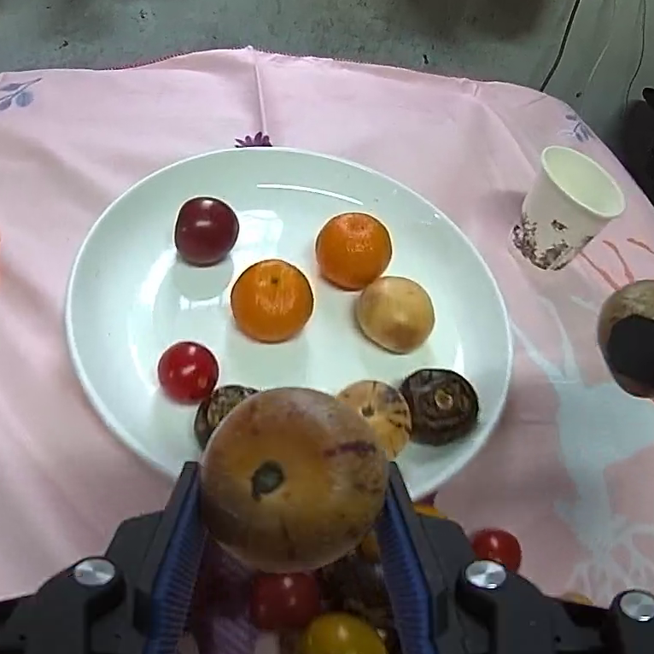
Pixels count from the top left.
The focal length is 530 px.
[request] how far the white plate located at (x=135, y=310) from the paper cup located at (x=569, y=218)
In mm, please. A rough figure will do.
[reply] 291 mm
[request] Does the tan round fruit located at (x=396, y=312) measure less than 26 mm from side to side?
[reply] no
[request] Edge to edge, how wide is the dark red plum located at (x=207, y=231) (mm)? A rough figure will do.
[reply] 37 mm
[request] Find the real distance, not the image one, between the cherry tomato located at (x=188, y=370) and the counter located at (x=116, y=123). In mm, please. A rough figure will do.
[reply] 244 mm
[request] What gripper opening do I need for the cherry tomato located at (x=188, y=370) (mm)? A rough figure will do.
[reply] 30 mm
